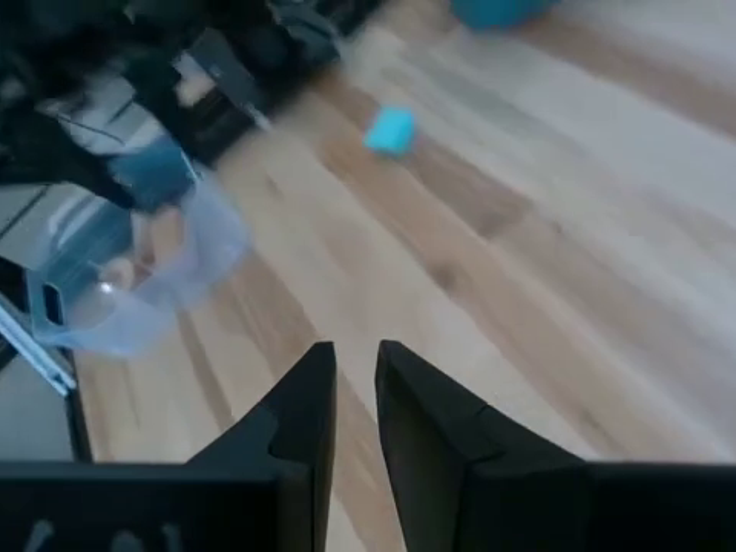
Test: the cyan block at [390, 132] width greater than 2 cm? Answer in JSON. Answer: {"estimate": true}
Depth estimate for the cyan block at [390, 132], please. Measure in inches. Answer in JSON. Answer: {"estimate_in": 15.4}
